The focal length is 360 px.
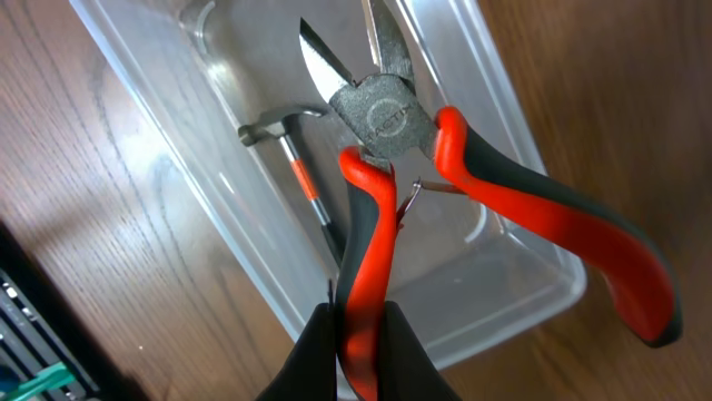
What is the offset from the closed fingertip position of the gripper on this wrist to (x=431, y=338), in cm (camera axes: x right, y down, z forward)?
(5.7, 6.5, 16.4)

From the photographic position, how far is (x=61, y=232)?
32.4 centimetres

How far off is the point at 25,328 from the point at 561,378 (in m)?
0.517

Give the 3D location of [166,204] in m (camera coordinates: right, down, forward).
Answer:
(-0.164, 0.005, 0.317)

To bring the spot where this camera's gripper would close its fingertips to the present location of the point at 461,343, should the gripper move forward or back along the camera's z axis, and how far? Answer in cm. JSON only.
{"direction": "forward", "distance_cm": 14.8}

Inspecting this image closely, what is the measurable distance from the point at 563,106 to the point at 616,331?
9.01 inches

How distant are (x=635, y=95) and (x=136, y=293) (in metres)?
0.473

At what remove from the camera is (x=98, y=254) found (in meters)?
0.329

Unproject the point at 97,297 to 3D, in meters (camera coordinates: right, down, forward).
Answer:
(-0.243, 0.094, 0.340)

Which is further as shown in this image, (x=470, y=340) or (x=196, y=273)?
(x=196, y=273)

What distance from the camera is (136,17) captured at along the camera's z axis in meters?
0.279

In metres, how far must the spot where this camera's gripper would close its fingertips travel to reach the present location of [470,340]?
0.178

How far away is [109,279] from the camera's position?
33.5 centimetres

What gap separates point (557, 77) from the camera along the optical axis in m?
0.290

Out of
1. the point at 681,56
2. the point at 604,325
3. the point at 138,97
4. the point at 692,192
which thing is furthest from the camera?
the point at 604,325

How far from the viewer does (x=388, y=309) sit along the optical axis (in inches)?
3.46

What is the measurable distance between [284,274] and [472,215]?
17.8cm

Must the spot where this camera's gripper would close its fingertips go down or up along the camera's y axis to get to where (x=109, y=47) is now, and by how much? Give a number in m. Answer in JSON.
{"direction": "up", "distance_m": 0.117}

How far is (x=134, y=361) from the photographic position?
1.174ft

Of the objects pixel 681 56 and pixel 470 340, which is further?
pixel 681 56

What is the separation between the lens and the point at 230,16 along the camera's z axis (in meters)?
0.278

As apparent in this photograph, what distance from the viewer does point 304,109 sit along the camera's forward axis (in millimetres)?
293

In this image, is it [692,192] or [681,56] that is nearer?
[681,56]

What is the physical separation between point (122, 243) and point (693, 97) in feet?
1.658

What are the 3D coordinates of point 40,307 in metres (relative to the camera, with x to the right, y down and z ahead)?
(-0.287, 0.100, 0.329)

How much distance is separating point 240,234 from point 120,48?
125mm

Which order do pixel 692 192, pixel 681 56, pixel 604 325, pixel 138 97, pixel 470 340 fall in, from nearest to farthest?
pixel 138 97 < pixel 470 340 < pixel 681 56 < pixel 692 192 < pixel 604 325
